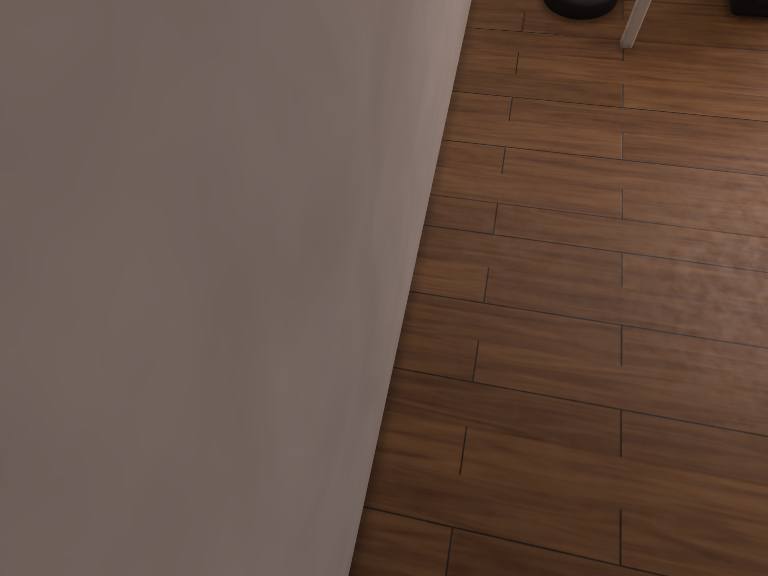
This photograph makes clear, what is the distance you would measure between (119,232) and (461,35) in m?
2.265

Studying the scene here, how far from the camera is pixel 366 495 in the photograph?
1459mm

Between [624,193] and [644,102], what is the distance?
488 mm

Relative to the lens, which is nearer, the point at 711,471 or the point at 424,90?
the point at 424,90

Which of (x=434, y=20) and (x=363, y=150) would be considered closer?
(x=363, y=150)

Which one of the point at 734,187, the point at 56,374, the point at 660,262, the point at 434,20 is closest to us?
the point at 56,374

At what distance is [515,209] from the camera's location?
1877mm

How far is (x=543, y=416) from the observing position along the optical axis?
1.527 meters

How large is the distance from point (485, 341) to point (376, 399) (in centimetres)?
46.7

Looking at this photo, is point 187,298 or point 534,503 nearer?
point 187,298

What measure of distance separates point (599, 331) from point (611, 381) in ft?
0.545

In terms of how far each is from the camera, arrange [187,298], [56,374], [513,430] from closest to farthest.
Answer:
1. [56,374]
2. [187,298]
3. [513,430]

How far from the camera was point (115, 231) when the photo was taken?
10.55 inches

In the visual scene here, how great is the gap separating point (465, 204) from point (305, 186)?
1425 mm

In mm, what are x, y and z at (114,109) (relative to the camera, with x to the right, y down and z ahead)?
(-135, -89, 254)

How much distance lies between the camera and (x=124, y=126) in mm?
262

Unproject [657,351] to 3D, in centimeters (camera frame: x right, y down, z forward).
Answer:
(86.1, 20.0, 159.5)

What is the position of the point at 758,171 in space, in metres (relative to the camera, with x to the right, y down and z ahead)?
(1.390, -0.433, 1.881)

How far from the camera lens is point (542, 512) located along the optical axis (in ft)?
4.618

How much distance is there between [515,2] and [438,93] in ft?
3.697

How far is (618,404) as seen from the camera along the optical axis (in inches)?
60.16

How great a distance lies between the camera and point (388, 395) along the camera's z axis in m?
1.588

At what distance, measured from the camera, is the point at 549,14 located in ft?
7.758
